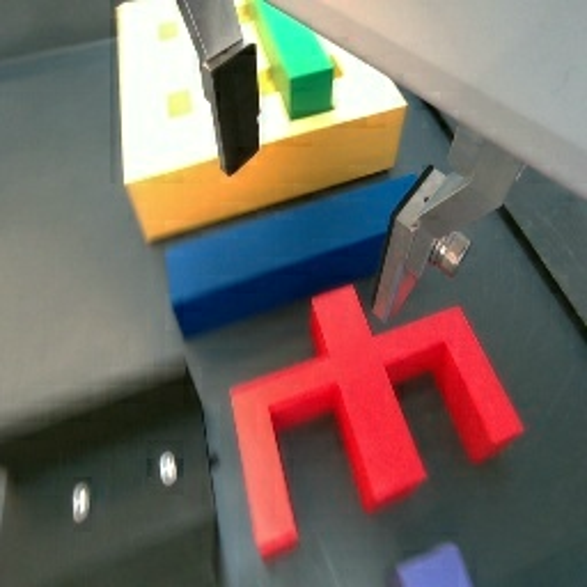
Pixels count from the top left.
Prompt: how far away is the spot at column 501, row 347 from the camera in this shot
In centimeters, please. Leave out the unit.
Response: 25.6

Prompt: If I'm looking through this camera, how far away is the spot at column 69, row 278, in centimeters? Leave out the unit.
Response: 29.0

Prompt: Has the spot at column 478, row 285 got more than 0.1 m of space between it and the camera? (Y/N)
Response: Y

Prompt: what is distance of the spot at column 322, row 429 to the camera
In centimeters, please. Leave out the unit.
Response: 23.2

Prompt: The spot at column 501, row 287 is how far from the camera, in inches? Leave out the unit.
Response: 11.0

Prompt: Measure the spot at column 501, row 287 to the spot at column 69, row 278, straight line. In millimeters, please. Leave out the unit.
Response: 346

